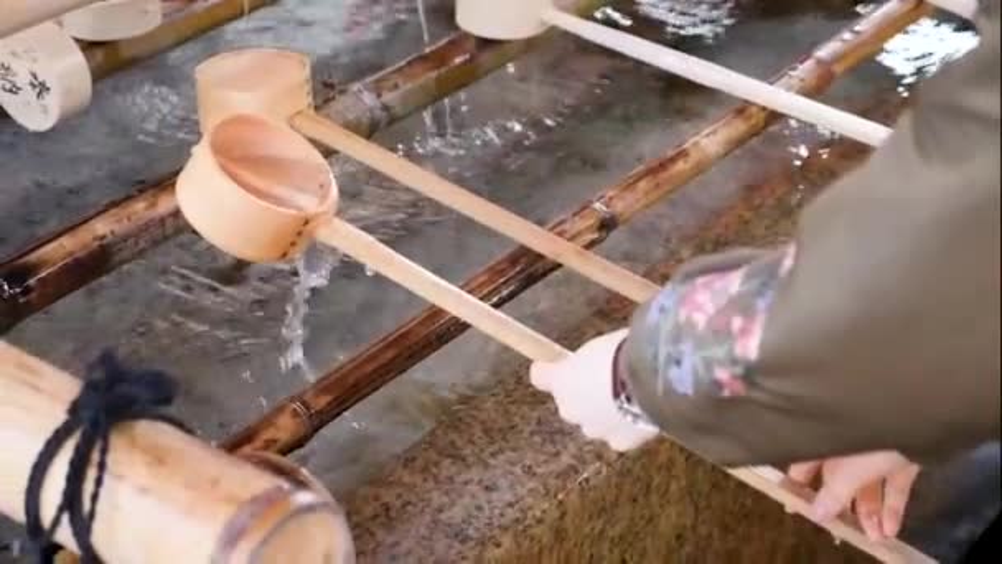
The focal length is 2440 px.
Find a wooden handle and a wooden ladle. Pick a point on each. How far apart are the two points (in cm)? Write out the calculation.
Wooden handle: pixel (552, 353), depth ≈ 142.2 cm
Wooden ladle: pixel (297, 109), depth ≈ 168.6 cm
Offset in the image plane ≈ 23.5 cm
Depth offset = 168.6 - 142.2 = 26.4 cm
Straight-line distance = √(offset in the image plane² + depth offset²) = √(23.5² + 26.4²) = 35.3 cm
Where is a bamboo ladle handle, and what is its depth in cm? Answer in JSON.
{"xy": [475, 206], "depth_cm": 158.2}
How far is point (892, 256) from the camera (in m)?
1.133
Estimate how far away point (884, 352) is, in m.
1.142
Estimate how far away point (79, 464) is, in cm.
130.1
